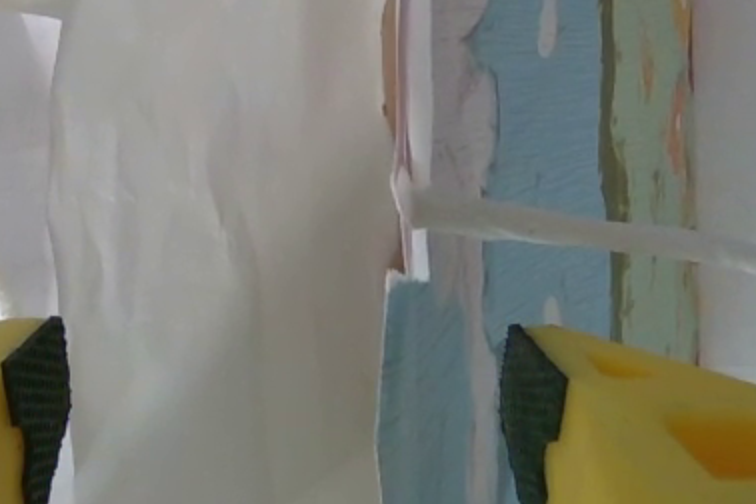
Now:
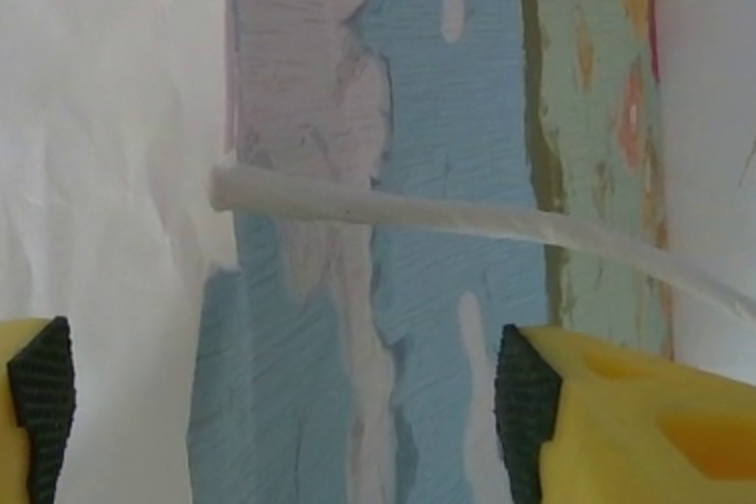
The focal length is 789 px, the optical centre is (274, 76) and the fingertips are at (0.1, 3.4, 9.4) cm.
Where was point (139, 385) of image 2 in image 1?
[199, 378]
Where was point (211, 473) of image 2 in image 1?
[393, 472]
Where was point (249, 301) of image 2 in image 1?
[415, 309]
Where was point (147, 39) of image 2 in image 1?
[212, 39]
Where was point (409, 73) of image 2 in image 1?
[511, 87]
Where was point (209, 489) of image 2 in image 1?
[392, 487]
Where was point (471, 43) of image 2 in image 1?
[560, 57]
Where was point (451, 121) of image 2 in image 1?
[544, 132]
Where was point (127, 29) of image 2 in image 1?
[195, 29]
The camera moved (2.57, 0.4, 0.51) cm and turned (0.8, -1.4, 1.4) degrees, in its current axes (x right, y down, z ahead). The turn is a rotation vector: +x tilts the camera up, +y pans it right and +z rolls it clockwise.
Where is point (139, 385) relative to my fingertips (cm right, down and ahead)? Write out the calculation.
Same point in image 1: (199, 378)
Lens distortion: small
Corrected for the turn = (199, 378) rotated by (-0.8, 1.4, -1.4) degrees = (226, 392)
Parallax in x = 226 - 139 = 87 px
Pixels from centre = 226 - 274 = -48 px
Depth = (focal length * move right - pixels from centre * move ahead) / parallax = (789 * 2.57 - (-48) * 0.51) / 87 = (2027.73 - (-24.48)) / 87 = 2052.21 / 87 = 23.6 cm
Right of the camera = (x - centre x) * depth / focal length = (139 - 274) * 23.6 / 789 = -4.0 cm
Down from the camera = (y - centre y) * depth / focal length = (385 - 76) * 23.6 / 789 = 9.2 cm
Offset = (right, down, depth) - fingertips = (-4.0, 9.2, 23.6) - (0.1, 3.4, 9.4) = (-4.1, 5.8, 14.2) cm
Would the fingertips close on that exact spot? no
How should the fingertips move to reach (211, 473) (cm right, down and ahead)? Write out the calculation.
Same point in image 1: (393, 472)
Lens distortion: small
Corrected for the turn = (393, 472) rotated by (-0.8, 1.4, -1.4) degrees = (424, 484)
Parallax in x = 424 - 211 = 213 px
Pixels from centre = 424 - 274 = 150 px
Depth = (focal length * move right - pixels from centre * move ahead) / parallax = (789 * 2.57 - 150 * 0.51) / 213 = (2027.73 - 76.5) / 213 = 1951.23 / 213 = 9.2 cm
Right of the camera = (x - centre x) * depth / focal length = (211 - 274) * 9.2 / 789 = -0.7 cm
Down from the camera = (y - centre y) * depth / focal length = (473 - 76) * 9.2 / 789 = 4.6 cm
Offset = (right, down, depth) - fingertips = (-0.7, 4.6, 9.2) - (0.1, 3.4, 9.4) = (-0.8, 1.2, -0.2) cm
Would the fingertips close on that exact spot? maybe
